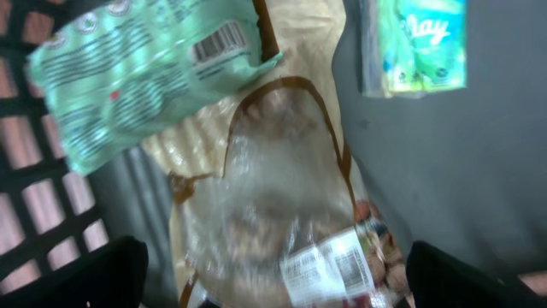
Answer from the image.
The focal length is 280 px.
- To measure how far the mint-green packet near (413, 50) is from the gripper, holding the tape's zero end at the mint-green packet near (413, 50), which way would the tape run as seen from the camera, left or right?
= left
- To keep the printed barcode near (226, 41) from colliding with the mint-green packet near (413, 50), which sideways direction in the image should it not be moved, left or right?
= right
